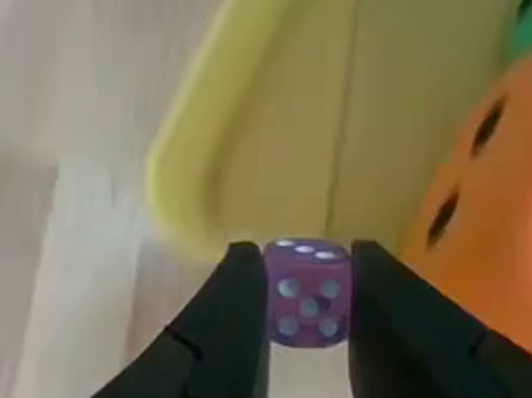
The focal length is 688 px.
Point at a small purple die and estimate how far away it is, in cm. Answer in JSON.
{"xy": [305, 296], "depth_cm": 10.4}
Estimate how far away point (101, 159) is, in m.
0.222
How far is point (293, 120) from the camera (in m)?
0.226
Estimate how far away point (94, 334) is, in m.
0.213
